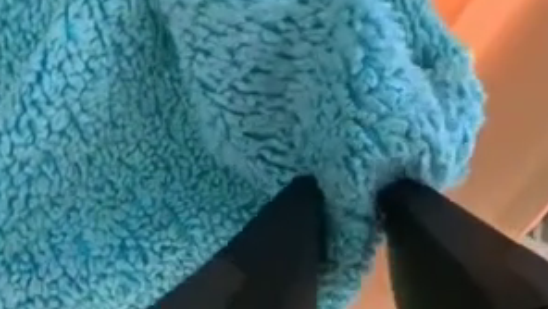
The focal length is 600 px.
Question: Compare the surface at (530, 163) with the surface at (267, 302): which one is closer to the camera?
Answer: the surface at (267, 302)

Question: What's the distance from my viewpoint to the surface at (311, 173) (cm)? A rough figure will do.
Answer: approximately 11 cm

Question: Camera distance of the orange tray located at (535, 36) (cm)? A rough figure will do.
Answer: approximately 18 cm

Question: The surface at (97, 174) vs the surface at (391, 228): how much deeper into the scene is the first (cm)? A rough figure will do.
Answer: approximately 3 cm

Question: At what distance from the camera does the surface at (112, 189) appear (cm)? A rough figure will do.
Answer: approximately 13 cm

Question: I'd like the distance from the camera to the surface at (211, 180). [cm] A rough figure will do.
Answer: approximately 13 cm

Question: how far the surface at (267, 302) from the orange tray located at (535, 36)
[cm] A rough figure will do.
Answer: approximately 15 cm

